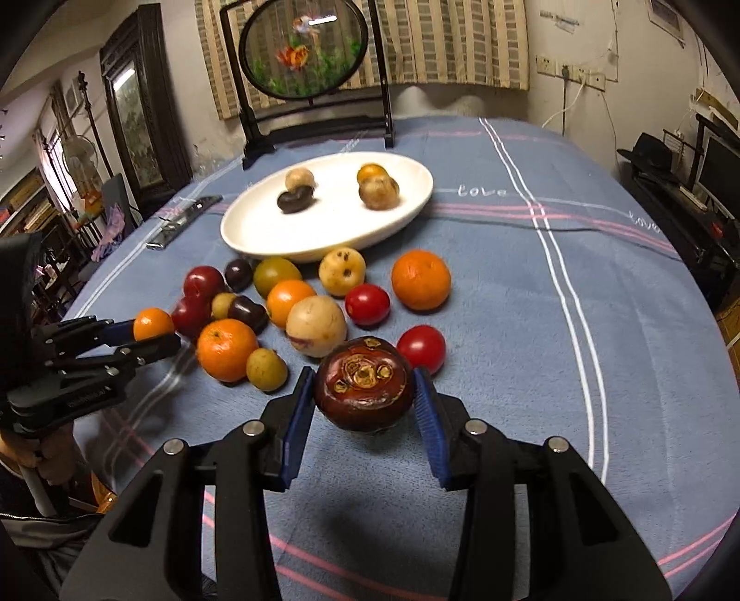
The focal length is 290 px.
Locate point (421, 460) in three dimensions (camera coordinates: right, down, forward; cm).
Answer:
(2.9, 8.4, 13.2)

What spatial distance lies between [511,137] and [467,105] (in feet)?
2.244

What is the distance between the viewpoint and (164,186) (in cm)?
130.0

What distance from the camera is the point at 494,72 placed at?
0.706 m

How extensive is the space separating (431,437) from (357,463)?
7.5 centimetres

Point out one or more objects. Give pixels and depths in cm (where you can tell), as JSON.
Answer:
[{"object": "dark-framed round screen", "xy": [305, 60], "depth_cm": 44.4}, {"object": "dark maroon mangosteen", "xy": [364, 389], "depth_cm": 10.3}, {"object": "white plate", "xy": [407, 211]}, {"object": "pale round fruit", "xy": [315, 326], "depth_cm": 17.0}]

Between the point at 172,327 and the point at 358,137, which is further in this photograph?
the point at 358,137

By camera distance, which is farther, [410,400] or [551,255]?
[551,255]

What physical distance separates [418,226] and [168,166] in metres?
1.676

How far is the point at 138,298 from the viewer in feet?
0.934

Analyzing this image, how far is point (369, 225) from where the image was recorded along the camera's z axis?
290 millimetres

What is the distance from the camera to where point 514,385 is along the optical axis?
15.3 cm

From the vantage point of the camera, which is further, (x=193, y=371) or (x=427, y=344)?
(x=193, y=371)

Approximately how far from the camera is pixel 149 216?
152.2cm

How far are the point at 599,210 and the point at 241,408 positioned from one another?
433 millimetres

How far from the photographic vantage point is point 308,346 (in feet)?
0.567

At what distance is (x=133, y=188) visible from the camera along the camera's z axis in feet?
4.478

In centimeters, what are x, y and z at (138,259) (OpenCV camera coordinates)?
(-38.6, -7.2, 36.5)
